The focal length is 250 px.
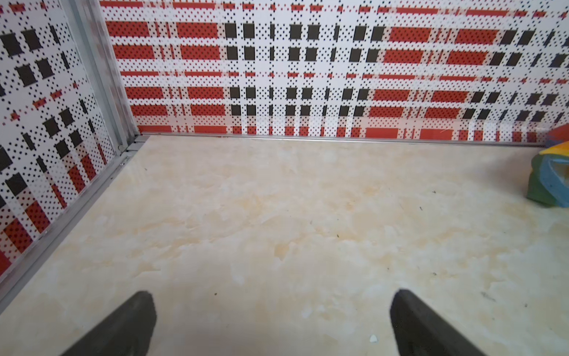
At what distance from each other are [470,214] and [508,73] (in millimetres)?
317

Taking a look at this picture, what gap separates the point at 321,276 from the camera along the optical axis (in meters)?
0.259

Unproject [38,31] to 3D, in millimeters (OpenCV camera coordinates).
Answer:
(-332, -185, 304)

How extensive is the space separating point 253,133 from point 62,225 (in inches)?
13.70

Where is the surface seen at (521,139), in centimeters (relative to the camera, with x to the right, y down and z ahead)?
(50.0, -7.7, 54.4)

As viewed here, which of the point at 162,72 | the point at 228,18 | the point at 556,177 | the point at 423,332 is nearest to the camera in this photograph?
the point at 423,332

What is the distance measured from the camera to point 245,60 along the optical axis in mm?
437

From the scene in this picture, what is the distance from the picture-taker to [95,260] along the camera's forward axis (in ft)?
0.843

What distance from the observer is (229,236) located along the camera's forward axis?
29.1cm

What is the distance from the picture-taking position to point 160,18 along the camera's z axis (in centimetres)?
38.7

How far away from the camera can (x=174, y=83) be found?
45.2cm

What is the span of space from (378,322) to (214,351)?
14.2 cm

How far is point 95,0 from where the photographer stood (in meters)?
0.361

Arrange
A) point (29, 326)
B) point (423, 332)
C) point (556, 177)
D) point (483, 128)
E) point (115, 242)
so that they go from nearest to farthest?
point (423, 332)
point (29, 326)
point (115, 242)
point (556, 177)
point (483, 128)

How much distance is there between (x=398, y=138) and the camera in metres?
0.540

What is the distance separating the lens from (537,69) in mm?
470

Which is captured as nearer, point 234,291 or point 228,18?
point 234,291

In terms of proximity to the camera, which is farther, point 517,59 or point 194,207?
point 517,59

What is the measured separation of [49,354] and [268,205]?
0.783 feet

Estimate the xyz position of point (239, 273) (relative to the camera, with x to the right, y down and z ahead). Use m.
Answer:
(-0.046, 0.091, 0.256)

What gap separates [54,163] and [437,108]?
2.245ft

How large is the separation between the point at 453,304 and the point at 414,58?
0.381 m
